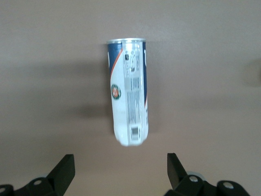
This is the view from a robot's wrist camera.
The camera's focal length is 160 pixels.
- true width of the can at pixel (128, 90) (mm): 71
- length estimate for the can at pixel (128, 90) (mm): 210
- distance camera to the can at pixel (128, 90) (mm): 296
